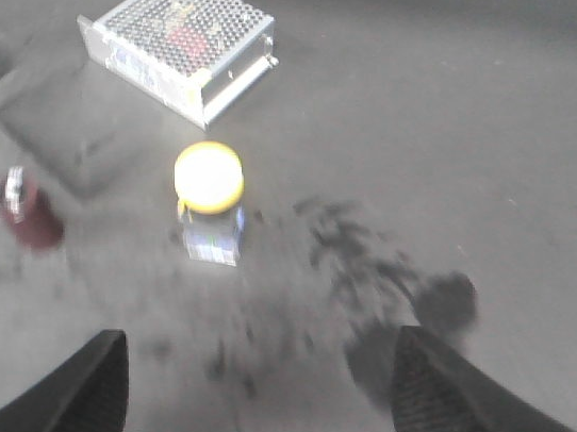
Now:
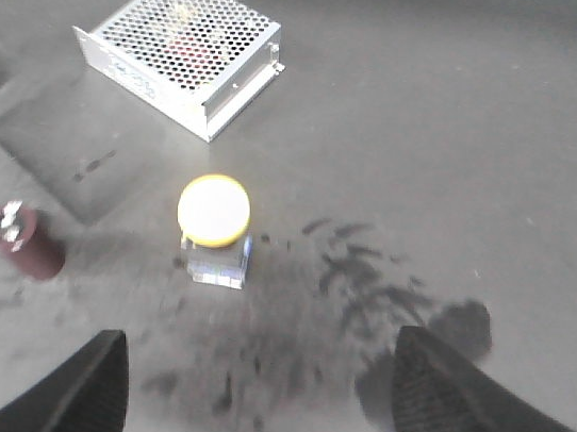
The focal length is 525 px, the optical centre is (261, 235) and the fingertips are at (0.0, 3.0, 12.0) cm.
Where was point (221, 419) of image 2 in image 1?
[215, 385]
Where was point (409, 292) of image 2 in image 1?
[396, 265]
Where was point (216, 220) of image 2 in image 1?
[210, 185]
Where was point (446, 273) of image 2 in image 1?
[431, 249]
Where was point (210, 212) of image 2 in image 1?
[205, 176]
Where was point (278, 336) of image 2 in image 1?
[269, 306]
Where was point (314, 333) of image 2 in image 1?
[305, 303]
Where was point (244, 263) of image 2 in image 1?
[236, 234]
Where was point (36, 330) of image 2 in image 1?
[35, 301]
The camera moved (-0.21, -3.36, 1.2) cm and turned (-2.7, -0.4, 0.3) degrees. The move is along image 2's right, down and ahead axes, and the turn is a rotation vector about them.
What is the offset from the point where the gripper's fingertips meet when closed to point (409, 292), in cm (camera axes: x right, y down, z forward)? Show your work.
Same point in image 1: (396, 265)
Lens distortion: small
Without the rotation = (396, 265) rotated by (2.7, 0.4, -0.3) degrees = (400, 240)
Disparity in y = 240 - 292 = -52 px
Pixels from centre = 240 - 235 = 5 px
Depth = (focal length × move down - pixels from centre × move ahead) / disparity = (525 × (-3.36) - 5 × 1.2) / (-52) = (-1764 - 6) / (-52) = -1770 / (-52) = 34.0 cm
Right of the camera = (x - centre x) × depth / focal length = (409 - 261) × 34.0 / 525 = 9.6 cm
Down from the camera = (y - centre y) × depth / focal length = (292 - 235) × 34.0 / 525 = 3.7 cm
From the fingertips = (right, down, depth) - fingertips = (9.6, 3.7, 34.0) - (0.0, 3.0, 12.0) = (9.6, 0.7, 22.0) cm
Is that point where the fingertips would close? no
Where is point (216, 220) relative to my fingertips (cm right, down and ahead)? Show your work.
Same point in image 1: (210, 185)
Lens distortion: small
Without the rotation = (210, 185) rotated by (2.7, 0.4, -0.3) degrees = (213, 160)
Disparity in y = 160 - 220 = -60 px
Pixels from centre = 160 - 235 = -75 px
Depth = (focal length × move down - pixels from centre × move ahead) / disparity = (525 × (-3.36) - (-75) × 1.2) / (-60) = (-1764 - (-90)) / (-60) = -1674 / (-60) = 27.9 cm
Right of the camera = (x - centre x) × depth / focal length = (216 - 261) × 27.9 / 525 = -2.4 cm
Down from the camera = (y - centre y) × depth / focal length = (220 - 235) × 27.9 / 525 = -0.8 cm
From the fingertips = (right, down, depth) - fingertips = (-2.4, -0.8, 27.9) - (0.0, 3.0, 12.0) = (-2.4, -3.8, 15.9) cm
Is that point where the fingertips would close? no
